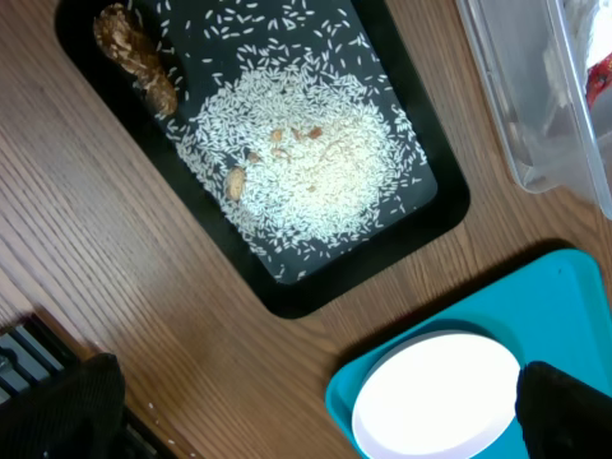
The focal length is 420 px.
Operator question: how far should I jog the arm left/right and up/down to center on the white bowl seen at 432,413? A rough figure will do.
Right by 121 mm, down by 311 mm.
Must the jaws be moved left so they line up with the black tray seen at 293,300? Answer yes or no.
Yes.
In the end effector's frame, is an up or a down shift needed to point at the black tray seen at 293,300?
Down.
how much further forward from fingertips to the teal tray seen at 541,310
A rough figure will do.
281 mm.
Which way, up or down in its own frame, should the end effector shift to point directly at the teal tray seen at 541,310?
Down.
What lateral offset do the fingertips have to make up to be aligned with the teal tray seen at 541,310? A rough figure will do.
Right by 228 mm.
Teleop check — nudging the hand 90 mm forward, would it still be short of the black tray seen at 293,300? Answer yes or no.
Yes.
